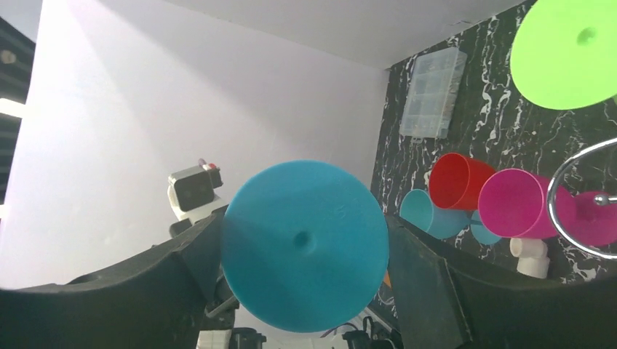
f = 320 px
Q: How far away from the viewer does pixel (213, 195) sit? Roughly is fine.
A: Roughly 14 inches.
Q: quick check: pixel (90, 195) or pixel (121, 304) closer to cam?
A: Pixel (121, 304).
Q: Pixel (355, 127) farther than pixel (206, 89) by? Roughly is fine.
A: Roughly 6 inches.
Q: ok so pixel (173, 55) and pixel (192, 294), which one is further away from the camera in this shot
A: Pixel (173, 55).
